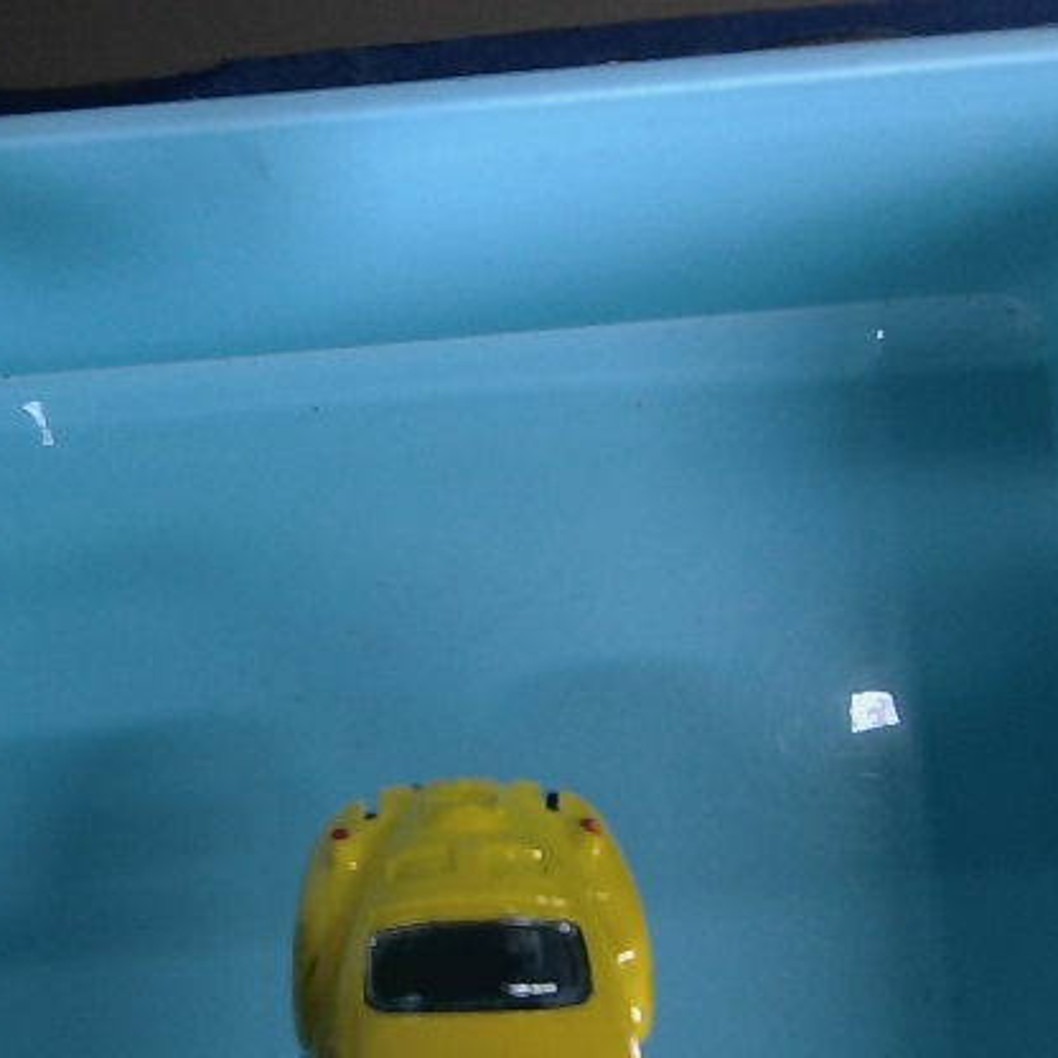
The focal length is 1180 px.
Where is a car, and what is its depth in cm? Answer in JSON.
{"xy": [469, 952], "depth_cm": 13.0}
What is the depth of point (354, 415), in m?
0.260
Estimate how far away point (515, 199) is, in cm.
19.3
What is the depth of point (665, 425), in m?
0.260
